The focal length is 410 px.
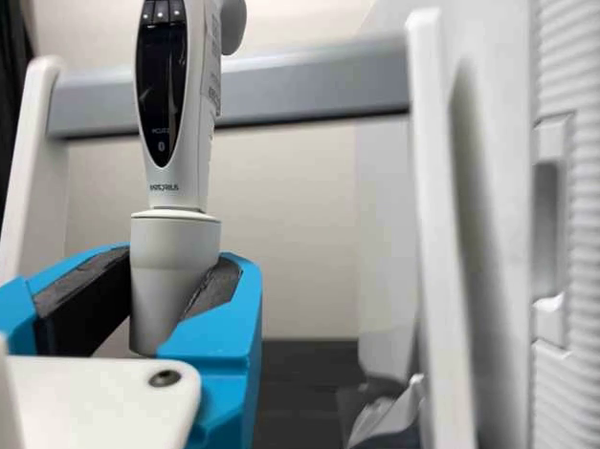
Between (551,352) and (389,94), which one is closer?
(551,352)

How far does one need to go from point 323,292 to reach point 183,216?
74.5cm

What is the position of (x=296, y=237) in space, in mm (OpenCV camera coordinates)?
(-8, 27, 856)

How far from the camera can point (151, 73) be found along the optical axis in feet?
0.38

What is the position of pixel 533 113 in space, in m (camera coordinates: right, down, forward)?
(0.116, -0.056, 0.211)

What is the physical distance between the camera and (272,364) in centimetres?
67.6

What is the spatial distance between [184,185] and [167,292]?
30 millimetres

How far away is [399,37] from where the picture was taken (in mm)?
266

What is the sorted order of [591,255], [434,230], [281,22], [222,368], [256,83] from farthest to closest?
[281,22] → [256,83] → [434,230] → [591,255] → [222,368]

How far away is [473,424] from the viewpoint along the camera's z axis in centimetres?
21.0

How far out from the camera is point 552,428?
0.21 m

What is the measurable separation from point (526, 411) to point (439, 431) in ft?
0.18

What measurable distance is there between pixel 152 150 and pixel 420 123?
0.17m

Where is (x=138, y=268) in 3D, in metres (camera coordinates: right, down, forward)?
(-0.044, 0.012, 0.115)

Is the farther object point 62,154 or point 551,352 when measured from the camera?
point 62,154

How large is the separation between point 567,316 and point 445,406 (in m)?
0.07

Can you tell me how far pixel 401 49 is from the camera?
0.862ft

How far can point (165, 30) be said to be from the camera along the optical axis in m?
0.11

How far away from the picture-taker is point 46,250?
0.29 meters

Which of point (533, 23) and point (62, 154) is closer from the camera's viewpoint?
point (533, 23)

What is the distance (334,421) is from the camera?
20.06 inches

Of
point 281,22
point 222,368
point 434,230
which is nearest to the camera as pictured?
point 222,368
